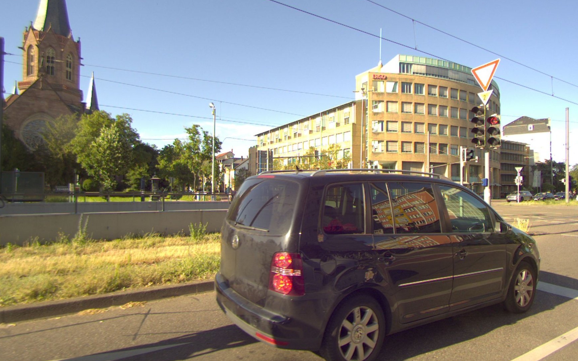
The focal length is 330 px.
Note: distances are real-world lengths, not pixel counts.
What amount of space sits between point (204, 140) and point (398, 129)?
34681mm

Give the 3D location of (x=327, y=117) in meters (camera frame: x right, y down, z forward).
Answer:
(9.31, -14.42, 78.06)

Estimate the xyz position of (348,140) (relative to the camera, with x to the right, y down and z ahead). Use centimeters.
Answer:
(1270, -818, 7011)

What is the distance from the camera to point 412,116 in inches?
2392

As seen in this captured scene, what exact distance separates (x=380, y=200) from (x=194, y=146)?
176 feet

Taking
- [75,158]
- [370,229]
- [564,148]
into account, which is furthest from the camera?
[75,158]

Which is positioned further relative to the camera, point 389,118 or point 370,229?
point 389,118

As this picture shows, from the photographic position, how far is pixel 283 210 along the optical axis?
97.4 inches

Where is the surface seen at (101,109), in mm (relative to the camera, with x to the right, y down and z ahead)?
(-33217, -12045, 58096)

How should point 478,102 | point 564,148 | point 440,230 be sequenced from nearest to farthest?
point 440,230
point 478,102
point 564,148

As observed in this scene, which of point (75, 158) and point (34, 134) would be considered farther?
point (34, 134)

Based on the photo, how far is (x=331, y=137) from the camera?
75543 millimetres

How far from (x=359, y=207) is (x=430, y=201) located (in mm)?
1055

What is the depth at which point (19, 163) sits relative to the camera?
5268cm

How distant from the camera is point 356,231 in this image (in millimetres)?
2735

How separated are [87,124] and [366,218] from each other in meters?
60.3

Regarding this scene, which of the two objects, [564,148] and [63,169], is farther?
[63,169]

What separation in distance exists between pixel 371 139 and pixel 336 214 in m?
68.9

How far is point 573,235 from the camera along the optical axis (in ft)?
30.9

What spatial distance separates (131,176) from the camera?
76.7m

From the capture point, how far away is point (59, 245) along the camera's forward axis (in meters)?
6.97

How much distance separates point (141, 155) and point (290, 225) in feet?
202

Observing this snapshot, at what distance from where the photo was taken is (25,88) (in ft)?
235
